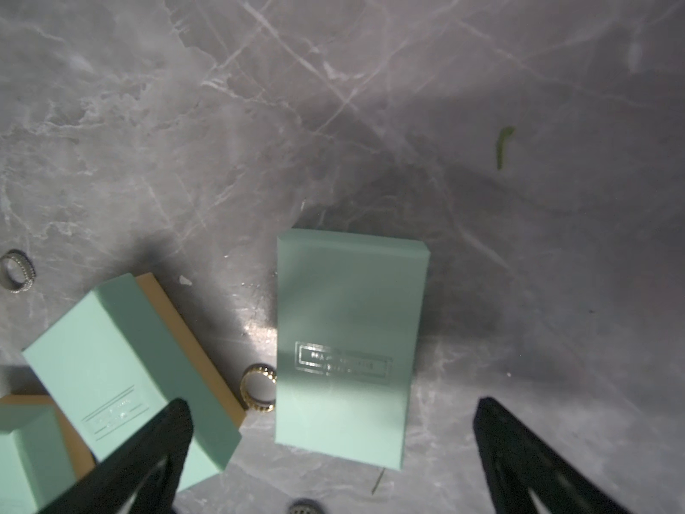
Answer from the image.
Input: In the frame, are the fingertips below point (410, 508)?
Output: No.
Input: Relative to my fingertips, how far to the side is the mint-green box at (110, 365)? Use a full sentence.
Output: The side-to-side move that centers the gripper on the mint-green box at (110, 365) is 81 millimeters left.
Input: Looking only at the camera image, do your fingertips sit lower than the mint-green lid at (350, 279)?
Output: Yes.
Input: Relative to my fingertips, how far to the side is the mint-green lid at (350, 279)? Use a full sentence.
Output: The side-to-side move that centers the gripper on the mint-green lid at (350, 279) is 8 millimeters right.
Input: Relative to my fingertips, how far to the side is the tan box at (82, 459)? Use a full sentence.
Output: The side-to-side move that centers the gripper on the tan box at (82, 459) is 131 millimeters left.
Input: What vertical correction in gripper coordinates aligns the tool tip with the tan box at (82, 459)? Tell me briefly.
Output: Move the gripper 75 millimeters down.
